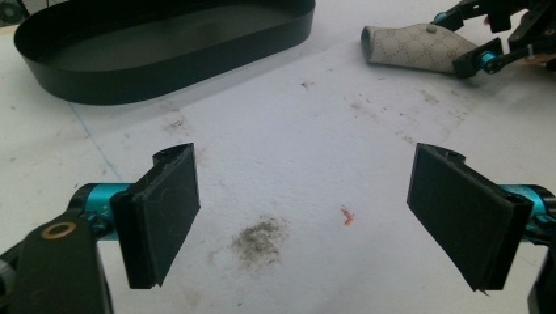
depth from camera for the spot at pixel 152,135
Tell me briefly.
Somewhere near 204 millimeters.
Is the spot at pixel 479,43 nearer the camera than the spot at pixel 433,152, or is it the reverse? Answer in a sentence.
The spot at pixel 433,152 is closer.
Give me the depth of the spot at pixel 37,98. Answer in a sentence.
It's roughly 223 millimeters from the lens.
